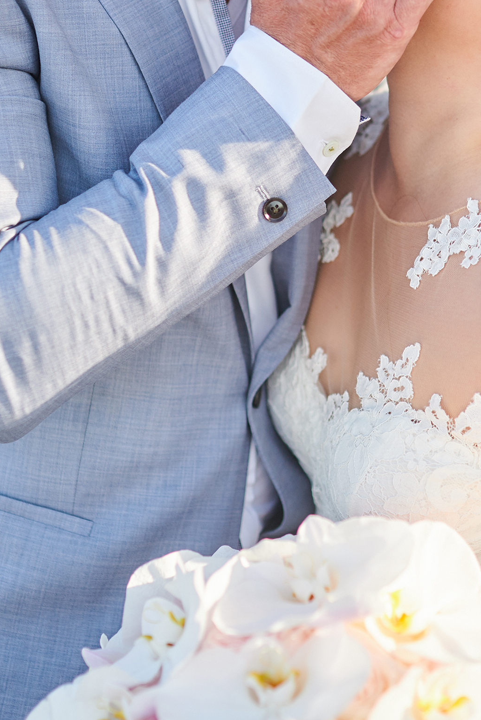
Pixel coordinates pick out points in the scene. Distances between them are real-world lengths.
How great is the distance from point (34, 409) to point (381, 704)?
2.01ft

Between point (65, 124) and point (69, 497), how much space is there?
55 centimetres

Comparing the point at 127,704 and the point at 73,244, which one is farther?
the point at 73,244

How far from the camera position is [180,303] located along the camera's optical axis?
1.52m

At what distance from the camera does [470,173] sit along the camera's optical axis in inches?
70.0

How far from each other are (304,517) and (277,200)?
0.65 meters

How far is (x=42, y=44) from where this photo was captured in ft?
5.34

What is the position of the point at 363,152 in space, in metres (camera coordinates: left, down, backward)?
(-0.23, -0.39, -2.13)

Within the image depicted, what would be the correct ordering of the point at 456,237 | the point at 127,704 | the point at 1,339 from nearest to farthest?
the point at 127,704 → the point at 1,339 → the point at 456,237

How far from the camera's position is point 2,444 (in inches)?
67.6

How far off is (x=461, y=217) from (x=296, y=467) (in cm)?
54

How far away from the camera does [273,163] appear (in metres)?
1.51

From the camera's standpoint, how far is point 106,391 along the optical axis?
173 centimetres

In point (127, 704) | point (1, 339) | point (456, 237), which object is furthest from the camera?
point (456, 237)

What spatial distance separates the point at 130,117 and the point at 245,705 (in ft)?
2.98

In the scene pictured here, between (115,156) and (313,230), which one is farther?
(313,230)

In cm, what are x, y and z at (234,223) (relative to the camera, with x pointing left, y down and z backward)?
(1, -18, -151)

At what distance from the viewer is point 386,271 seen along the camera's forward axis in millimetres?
1867

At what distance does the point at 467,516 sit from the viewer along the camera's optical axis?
1.68 metres

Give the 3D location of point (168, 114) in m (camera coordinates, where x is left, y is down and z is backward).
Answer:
(0.11, -0.38, -1.74)

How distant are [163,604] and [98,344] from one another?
357mm

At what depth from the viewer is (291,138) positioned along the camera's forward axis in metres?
1.51

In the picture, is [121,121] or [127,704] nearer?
[127,704]
